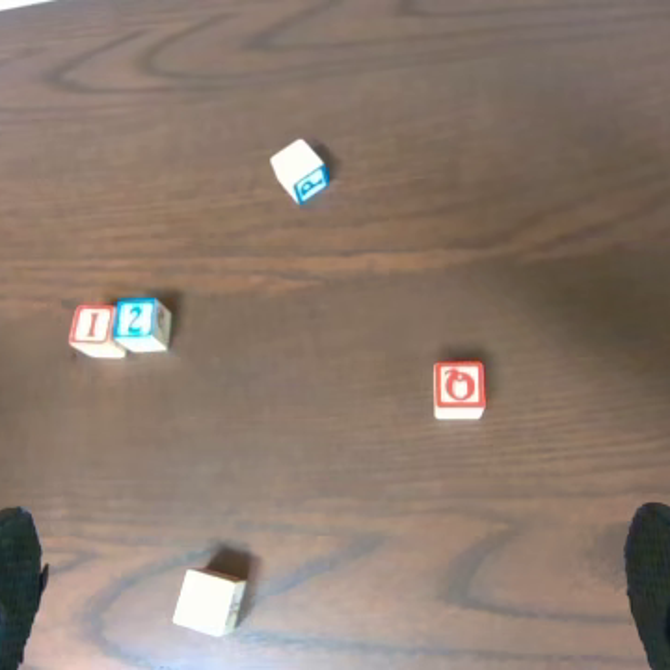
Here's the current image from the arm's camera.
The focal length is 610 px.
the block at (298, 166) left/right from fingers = left: 2.2 centimetres
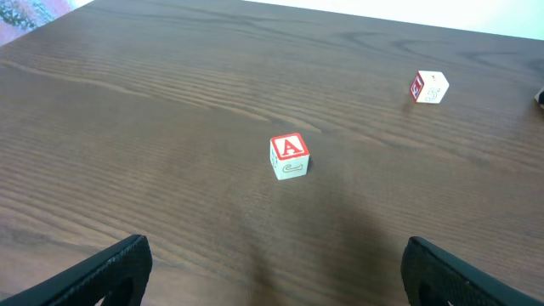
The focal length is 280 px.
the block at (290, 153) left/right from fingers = right: 1.5 centimetres
